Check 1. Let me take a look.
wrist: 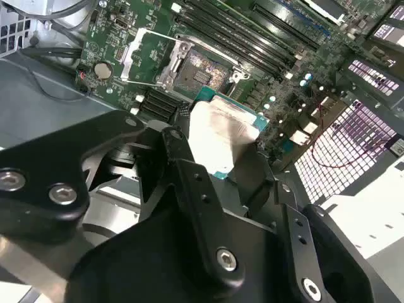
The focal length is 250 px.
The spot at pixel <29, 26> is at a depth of 290 millimetres.
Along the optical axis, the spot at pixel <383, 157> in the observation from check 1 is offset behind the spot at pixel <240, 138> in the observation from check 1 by 79 millimetres.
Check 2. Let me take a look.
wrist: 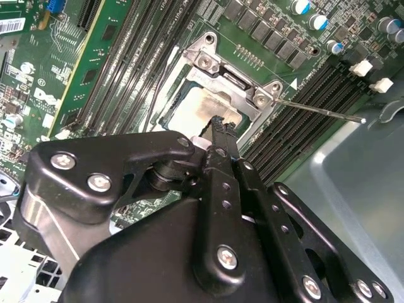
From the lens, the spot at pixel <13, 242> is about 240 millimetres away.
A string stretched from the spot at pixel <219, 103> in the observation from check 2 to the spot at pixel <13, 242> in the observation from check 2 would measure 239 millimetres.
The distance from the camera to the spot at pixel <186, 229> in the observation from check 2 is 74 millimetres.
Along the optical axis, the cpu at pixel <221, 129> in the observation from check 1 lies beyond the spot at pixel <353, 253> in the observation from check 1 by 55 millimetres.
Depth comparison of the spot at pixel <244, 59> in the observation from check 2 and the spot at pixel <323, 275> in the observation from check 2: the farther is the spot at pixel <244, 59> in the observation from check 2.
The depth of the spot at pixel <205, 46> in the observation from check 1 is 291 millimetres.
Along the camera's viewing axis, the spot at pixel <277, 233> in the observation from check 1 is 89 millimetres out.
